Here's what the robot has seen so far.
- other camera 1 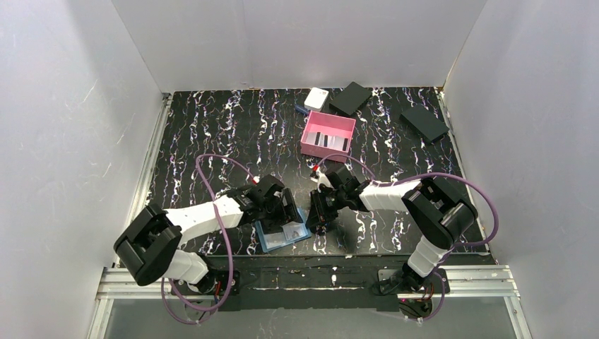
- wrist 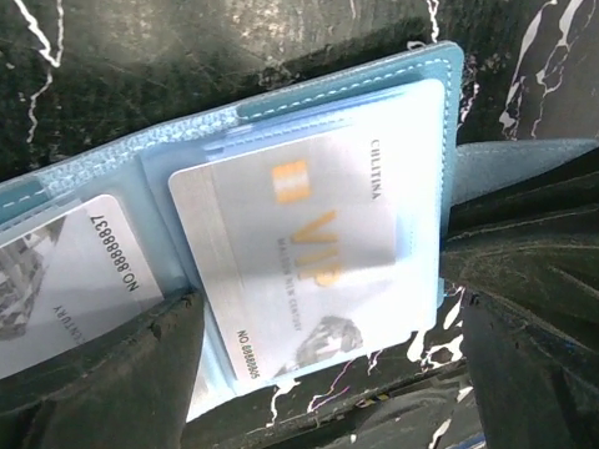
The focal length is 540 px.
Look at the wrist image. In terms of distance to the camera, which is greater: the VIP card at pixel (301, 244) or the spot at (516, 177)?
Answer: The spot at (516, 177).
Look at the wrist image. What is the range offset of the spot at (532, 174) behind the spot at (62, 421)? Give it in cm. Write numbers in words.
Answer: Nine centimetres.
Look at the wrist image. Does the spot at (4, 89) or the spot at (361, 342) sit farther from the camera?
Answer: The spot at (361, 342).
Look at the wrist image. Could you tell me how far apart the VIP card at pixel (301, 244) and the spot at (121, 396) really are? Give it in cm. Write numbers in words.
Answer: Six centimetres.
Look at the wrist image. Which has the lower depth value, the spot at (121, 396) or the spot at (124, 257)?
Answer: The spot at (121, 396).
